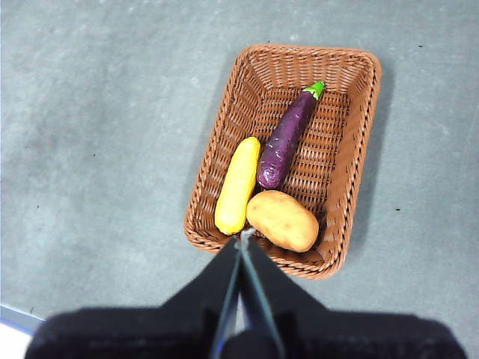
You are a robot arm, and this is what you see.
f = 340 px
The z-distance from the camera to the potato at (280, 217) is 37.7 cm.
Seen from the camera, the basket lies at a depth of 48.6 cm.
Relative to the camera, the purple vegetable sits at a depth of 41.9 cm.
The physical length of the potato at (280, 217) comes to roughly 8.6 cm.
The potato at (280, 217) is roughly 5.4 cm across.
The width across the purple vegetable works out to 3.2 cm.
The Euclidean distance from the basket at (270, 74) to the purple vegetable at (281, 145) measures 12.8 cm.
